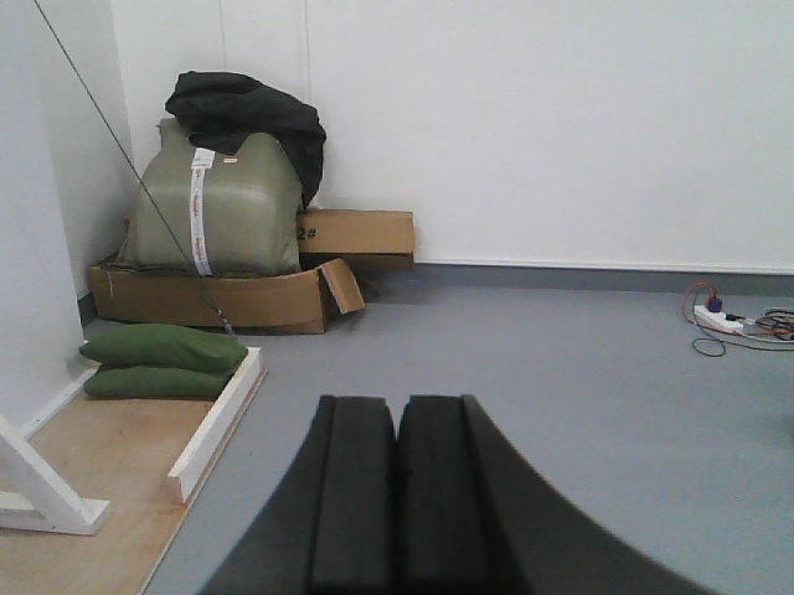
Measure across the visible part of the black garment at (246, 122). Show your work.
Physical size ≈ 60.9 cm
Edges: (176, 83), (322, 164)
Apparent size = √((322 - 176)² + (164 - 83)²) = 167 px
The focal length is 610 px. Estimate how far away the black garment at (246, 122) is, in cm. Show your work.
Depth = focal length · physical size / apparent size = 610 · 60.9 / 167 = 222.4 cm
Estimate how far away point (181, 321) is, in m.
2.27
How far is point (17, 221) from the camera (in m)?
1.60
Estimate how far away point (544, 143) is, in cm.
249.9
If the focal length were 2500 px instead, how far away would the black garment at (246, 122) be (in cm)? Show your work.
Depth = focal length · physical size / apparent size = 2500 · 60.9 / 167 = 911.7 cm
